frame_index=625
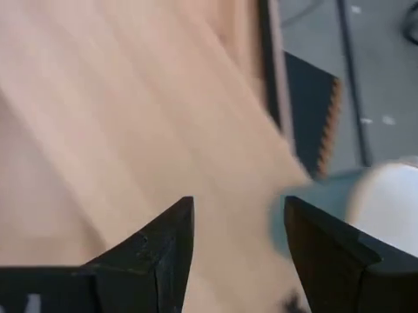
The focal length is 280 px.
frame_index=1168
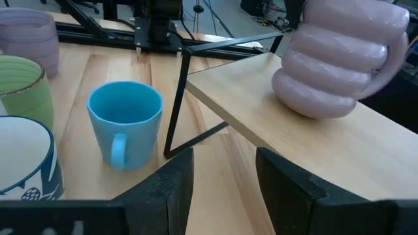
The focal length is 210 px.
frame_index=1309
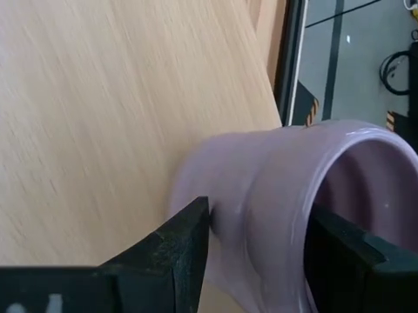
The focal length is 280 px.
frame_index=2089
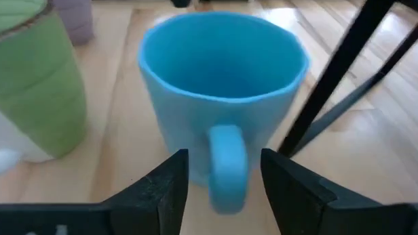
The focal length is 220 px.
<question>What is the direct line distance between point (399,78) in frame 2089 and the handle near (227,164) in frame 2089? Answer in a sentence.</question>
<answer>That's roughly 30.2 cm.</answer>
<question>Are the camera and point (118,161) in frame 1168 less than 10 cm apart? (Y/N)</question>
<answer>N</answer>
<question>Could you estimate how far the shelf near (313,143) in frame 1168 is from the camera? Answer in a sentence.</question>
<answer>Its depth is about 20.9 cm.</answer>
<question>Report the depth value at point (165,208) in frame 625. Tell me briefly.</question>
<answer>Depth: 25.9 cm.</answer>
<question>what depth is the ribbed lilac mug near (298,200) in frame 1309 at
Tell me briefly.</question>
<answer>8.2 cm, roughly.</answer>
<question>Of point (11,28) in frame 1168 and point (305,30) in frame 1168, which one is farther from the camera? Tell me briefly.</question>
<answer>Point (11,28) in frame 1168.</answer>
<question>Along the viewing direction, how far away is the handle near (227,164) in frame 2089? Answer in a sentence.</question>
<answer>The handle near (227,164) in frame 2089 sits about 8.6 cm away.</answer>
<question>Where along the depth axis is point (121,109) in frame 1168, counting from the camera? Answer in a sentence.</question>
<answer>Its depth is about 30.8 cm.</answer>
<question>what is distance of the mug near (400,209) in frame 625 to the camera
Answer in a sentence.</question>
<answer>I'd say 19.6 cm.</answer>
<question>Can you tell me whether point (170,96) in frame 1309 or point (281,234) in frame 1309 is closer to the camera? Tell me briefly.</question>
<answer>Point (281,234) in frame 1309, by the look of it.</answer>
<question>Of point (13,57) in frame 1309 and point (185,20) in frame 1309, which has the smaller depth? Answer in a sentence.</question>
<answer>Point (13,57) in frame 1309 is nearer.</answer>
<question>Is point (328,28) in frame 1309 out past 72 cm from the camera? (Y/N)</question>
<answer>Y</answer>
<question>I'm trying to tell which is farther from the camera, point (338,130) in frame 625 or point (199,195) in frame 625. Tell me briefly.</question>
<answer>point (338,130) in frame 625</answer>
